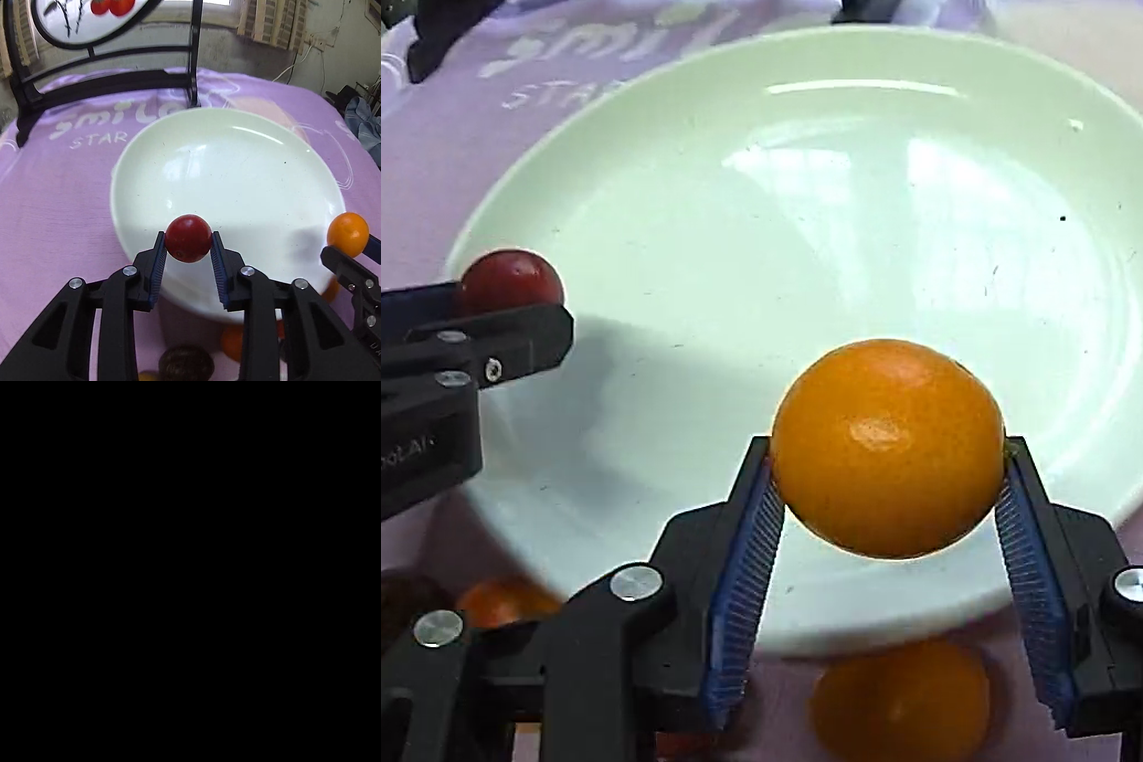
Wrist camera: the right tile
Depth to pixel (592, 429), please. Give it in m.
Roughly 0.209 meters

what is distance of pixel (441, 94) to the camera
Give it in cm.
Roughly 38.6 centimeters

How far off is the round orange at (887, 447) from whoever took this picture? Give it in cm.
Roughly 9.9 centimeters

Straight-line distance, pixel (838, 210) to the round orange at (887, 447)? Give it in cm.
Roughly 16.1 centimeters

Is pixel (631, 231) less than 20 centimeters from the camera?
No

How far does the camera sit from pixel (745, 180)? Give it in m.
Roughly 0.263 meters

